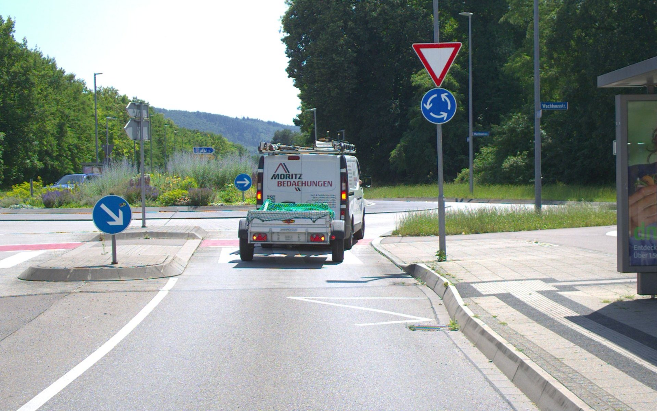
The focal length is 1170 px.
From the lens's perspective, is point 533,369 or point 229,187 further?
point 229,187

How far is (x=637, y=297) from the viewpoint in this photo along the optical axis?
1297 centimetres

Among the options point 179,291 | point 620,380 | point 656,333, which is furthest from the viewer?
point 179,291

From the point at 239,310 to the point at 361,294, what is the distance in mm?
2588

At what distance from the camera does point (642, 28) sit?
197 feet

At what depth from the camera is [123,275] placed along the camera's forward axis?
17.1 metres

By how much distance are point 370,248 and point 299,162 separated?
2.57 meters

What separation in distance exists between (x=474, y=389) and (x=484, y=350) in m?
2.06

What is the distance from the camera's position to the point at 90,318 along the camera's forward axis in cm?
1275

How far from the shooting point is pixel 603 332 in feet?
34.5

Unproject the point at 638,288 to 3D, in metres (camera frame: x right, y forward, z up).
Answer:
(3.70, 13.88, -1.03)

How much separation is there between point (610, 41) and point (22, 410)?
188 ft

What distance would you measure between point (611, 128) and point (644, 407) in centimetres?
5598

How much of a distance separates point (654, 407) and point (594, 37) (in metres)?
57.3

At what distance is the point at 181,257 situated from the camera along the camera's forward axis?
2126 centimetres

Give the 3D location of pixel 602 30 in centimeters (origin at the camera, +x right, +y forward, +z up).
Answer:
(1441, 6112, 884)

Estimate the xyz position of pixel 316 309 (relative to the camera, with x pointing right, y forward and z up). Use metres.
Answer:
(-0.12, 13.95, -1.28)

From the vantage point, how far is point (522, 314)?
12.2 m

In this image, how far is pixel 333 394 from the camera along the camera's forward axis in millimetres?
8405

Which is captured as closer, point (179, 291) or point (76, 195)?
point (179, 291)

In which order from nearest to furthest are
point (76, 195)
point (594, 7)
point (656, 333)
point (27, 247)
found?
point (656, 333), point (27, 247), point (76, 195), point (594, 7)

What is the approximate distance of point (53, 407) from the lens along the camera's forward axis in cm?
790

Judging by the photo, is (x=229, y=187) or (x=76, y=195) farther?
(x=229, y=187)
